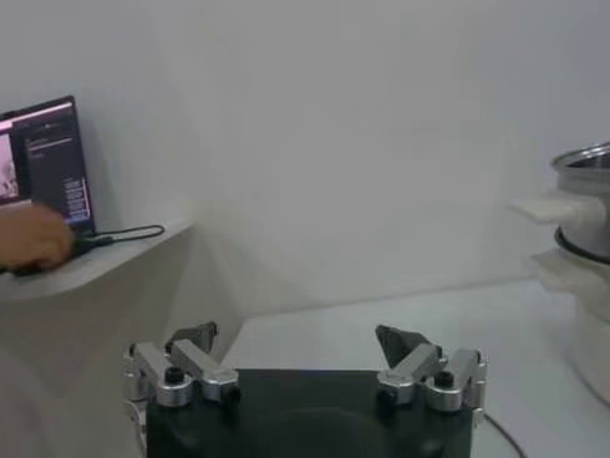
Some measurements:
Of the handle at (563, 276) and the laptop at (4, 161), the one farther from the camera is the laptop.
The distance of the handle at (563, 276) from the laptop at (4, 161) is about 892mm.
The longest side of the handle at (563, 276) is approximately 72mm.
